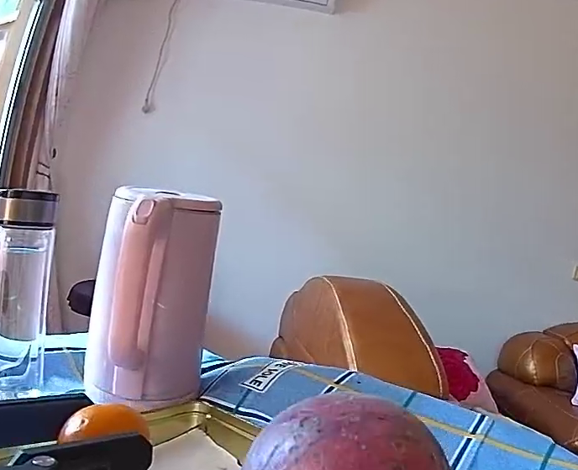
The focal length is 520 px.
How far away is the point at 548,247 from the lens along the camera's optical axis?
2659 millimetres

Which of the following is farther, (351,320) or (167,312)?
(351,320)

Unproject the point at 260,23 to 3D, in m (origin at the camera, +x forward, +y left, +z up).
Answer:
(2.593, 0.173, 1.138)

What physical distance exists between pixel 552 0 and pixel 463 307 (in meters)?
1.993

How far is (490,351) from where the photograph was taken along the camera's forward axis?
2638 millimetres

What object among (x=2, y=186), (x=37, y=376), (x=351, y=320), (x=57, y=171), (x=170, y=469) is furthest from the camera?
(x=57, y=171)

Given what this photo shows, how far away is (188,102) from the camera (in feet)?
8.518

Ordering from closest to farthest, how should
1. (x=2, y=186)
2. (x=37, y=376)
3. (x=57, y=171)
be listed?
(x=37, y=376) → (x=2, y=186) → (x=57, y=171)

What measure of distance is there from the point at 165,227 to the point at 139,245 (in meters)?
0.044

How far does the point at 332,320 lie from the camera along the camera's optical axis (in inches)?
60.02

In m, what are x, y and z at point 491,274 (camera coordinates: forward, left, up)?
(2.648, -1.090, -0.180)

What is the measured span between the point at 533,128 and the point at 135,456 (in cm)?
295.0

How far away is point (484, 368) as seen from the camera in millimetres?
2634

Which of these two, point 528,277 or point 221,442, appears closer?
point 221,442

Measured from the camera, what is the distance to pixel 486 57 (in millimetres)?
2644

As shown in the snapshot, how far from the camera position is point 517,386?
2275 mm

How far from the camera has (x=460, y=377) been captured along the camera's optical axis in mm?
1929

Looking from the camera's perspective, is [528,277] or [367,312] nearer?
[367,312]

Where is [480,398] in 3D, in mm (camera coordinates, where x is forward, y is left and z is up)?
(1909, -779, -641)

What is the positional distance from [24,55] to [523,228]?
2.669 metres

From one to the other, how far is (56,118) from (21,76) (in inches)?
11.04

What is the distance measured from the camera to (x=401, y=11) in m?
2.615

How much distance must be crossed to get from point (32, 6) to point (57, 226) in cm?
116.6
